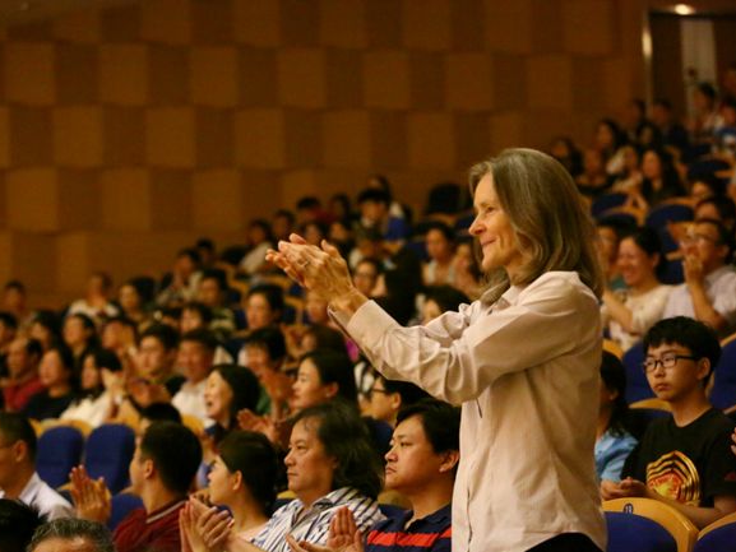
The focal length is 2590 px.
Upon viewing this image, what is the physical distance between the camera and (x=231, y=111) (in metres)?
18.1

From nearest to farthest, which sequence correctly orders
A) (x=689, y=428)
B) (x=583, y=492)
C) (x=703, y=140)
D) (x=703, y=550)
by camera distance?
(x=583, y=492) → (x=703, y=550) → (x=689, y=428) → (x=703, y=140)

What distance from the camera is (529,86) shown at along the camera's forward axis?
19.2 meters

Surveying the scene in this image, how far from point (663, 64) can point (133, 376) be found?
975 centimetres

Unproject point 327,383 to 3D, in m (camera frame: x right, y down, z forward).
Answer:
(-0.12, 0.30, 7.29)

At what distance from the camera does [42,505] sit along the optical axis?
22.8 feet

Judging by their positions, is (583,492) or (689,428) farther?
(689,428)

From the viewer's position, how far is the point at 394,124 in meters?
18.7

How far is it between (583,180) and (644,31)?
390 cm

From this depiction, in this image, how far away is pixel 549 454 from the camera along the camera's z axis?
10.6ft

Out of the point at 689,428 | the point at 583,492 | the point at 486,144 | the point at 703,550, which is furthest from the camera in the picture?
the point at 486,144

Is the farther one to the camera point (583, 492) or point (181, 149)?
point (181, 149)

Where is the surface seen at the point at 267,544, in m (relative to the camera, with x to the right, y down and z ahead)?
(-0.22, 0.58, 5.54)

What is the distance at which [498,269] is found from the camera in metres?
3.54

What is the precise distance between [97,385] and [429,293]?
94.7 inches

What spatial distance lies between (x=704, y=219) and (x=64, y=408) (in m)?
3.51

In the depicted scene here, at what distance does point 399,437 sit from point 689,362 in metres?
0.99

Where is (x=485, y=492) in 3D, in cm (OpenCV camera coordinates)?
(15, 27, 327)

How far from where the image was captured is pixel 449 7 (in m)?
19.0

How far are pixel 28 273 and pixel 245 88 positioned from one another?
2163 millimetres

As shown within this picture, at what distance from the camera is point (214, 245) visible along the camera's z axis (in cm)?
1781

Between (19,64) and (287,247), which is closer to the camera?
(287,247)

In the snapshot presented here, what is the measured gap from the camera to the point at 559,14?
19.2 meters
